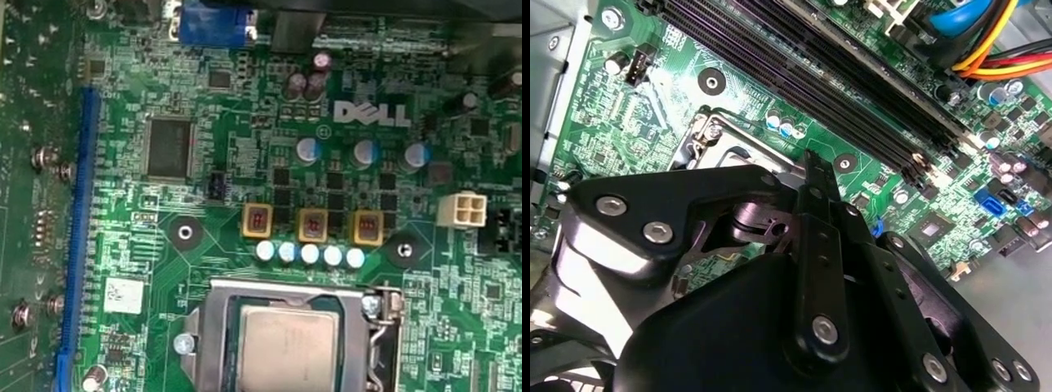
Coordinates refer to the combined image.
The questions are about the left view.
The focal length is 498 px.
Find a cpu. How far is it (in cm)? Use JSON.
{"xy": [290, 350], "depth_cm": 16.4}
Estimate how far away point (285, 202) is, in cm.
17.2
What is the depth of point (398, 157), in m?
0.171
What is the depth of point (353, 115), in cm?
17.3
